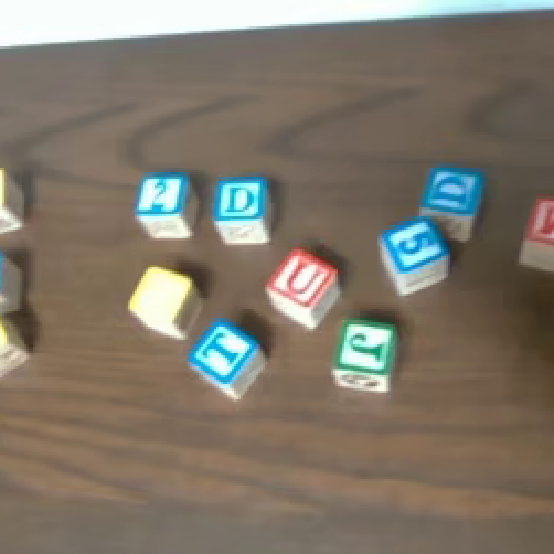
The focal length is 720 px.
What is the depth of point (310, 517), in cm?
39.1
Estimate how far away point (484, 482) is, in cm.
38.2
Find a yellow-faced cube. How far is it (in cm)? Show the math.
Location: (164, 305)
Edge pixels: (137, 286), (194, 315)
Apparent size = √((194 − 137)² + (315 − 286)²) = 64 px
Actual size ≈ 3.8 cm
Depth = focal length × actual size ÷ apparent size = 720 × 3.8 ÷ 64 = 42.8 cm
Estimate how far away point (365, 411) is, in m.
0.41
